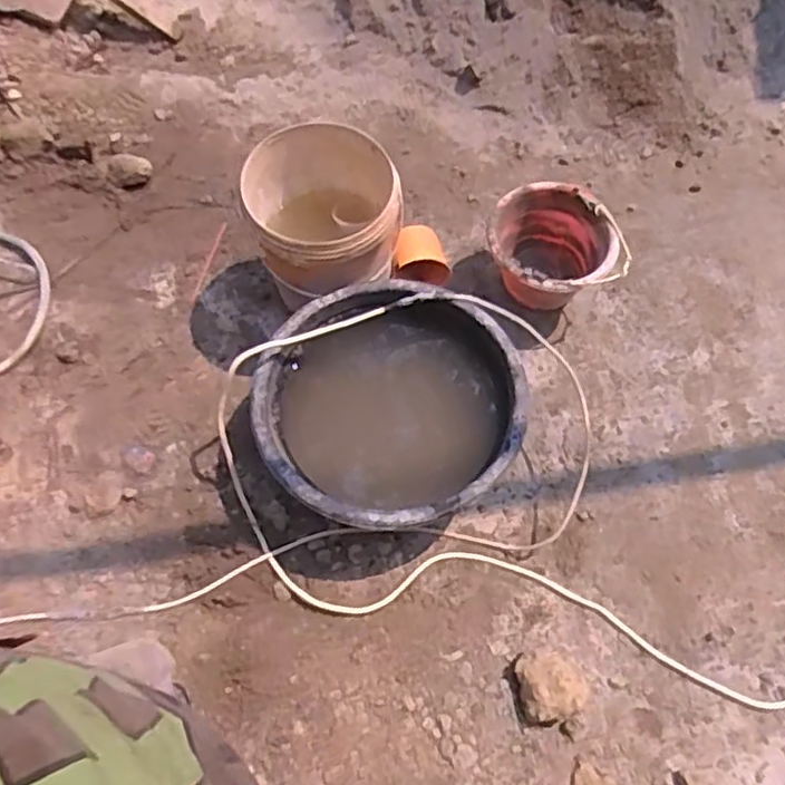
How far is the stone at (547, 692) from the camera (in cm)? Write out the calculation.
Edge pixels: (516, 691), (590, 690)
True size: about 13.7 cm
Apparent size = sqrt((590 - 516)^2 + (691 - 690)^2) = 74 px
Focal length: about 700 px
Distance from the camera = focal length * true size / apparent size = 700 * 13.7 / 74 = 129.6 cm
